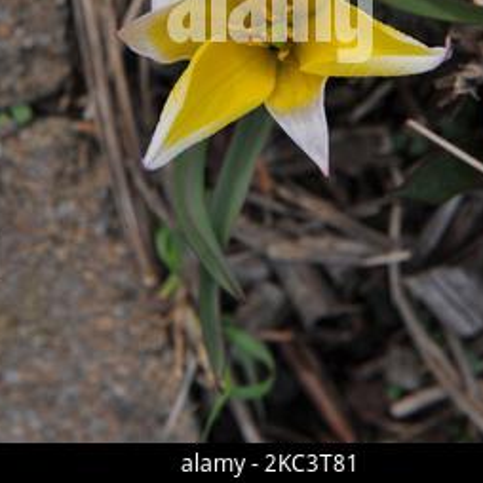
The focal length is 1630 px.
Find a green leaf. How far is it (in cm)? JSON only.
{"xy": [227, 219], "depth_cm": 33.0}
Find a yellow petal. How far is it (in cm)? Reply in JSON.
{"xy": [369, 52], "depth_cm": 27.0}
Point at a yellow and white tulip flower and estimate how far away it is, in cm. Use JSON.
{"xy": [257, 42], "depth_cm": 28.6}
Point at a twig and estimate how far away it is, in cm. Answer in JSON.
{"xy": [434, 350], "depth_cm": 38.3}
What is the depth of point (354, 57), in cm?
27.1
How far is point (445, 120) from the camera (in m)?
0.340
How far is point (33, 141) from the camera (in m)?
0.377
